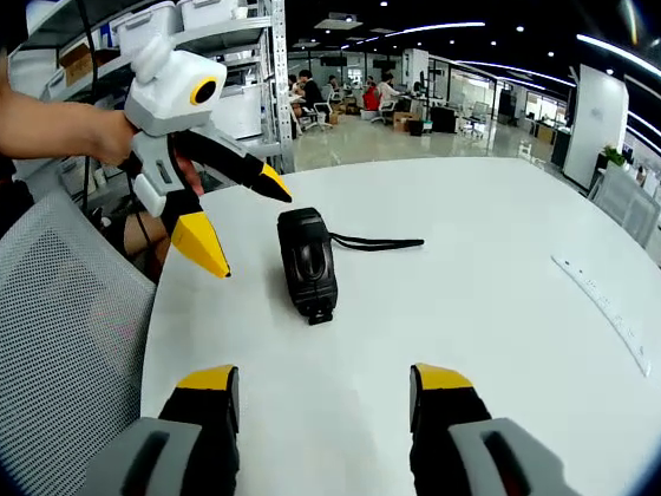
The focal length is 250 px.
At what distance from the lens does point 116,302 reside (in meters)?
0.203

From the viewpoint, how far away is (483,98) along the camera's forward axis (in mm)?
4513

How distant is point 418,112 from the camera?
4.145 m

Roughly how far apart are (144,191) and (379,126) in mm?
5007

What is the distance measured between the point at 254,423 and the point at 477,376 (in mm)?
196

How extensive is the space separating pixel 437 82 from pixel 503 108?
1.988 m

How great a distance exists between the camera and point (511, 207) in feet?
1.386

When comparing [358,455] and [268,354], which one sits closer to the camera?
[358,455]

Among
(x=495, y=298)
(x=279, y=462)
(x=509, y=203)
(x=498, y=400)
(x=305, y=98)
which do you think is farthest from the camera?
(x=305, y=98)

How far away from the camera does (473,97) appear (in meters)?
4.503

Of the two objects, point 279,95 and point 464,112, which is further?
point 464,112

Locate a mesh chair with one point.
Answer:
[51, 347]

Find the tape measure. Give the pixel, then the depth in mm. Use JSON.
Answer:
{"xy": [306, 259], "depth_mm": 219}

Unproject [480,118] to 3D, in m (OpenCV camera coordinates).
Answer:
(3.618, -3.107, 4.603)

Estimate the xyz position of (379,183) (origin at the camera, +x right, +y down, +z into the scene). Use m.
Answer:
(0.100, -0.131, 0.490)

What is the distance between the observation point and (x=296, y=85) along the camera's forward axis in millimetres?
3506

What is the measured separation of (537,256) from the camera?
0.979 feet

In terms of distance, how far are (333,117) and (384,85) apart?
1327 mm

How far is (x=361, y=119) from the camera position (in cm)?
484.4
